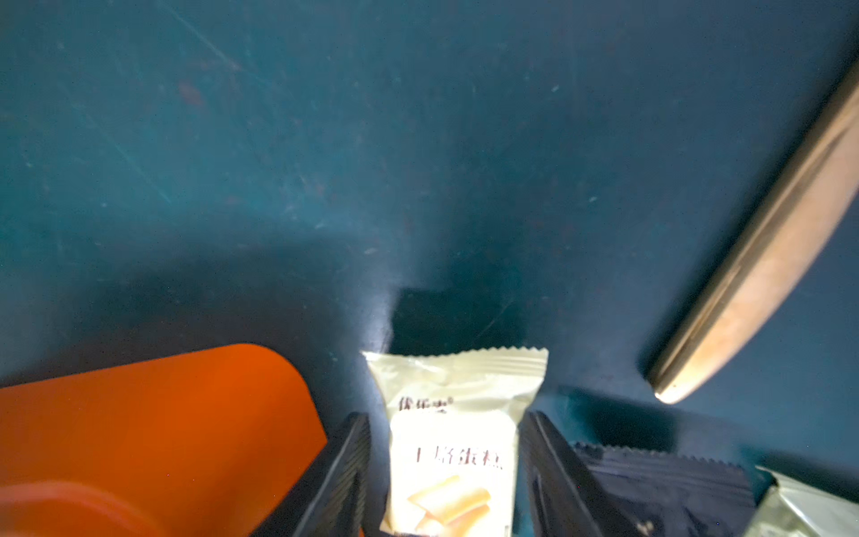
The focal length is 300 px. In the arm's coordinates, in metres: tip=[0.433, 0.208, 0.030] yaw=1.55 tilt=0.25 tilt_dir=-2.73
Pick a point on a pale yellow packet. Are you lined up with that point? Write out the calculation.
Pale yellow packet: pixel (452, 465)
Where the gripper would land: (448, 438)
Error right in the picture ≈ 0.001 m
Error up in the picture ≈ -0.009 m
Picture right, in the arm's axes = (cos(yaw), sin(yaw)) = (cos(1.55), sin(1.55)) = (0.021, 1.000)
Picture up, in the arm's axes = (-sin(yaw), cos(yaw)) = (-1.000, 0.021)
Move = error right × picture right + error up × picture up = 0.001 × (0.021, 1.000) + (-0.009) × (-1.000, 0.021) = (0.009, 0.001) m
Target = tip + move = (0.433, 0.208) + (0.009, 0.001) = (0.442, 0.209) m
Distance to move = √(0.009² + 0.001²) = 0.009 m
Lined up (within 0.02 m)? 0.009 < 0.02, so yes
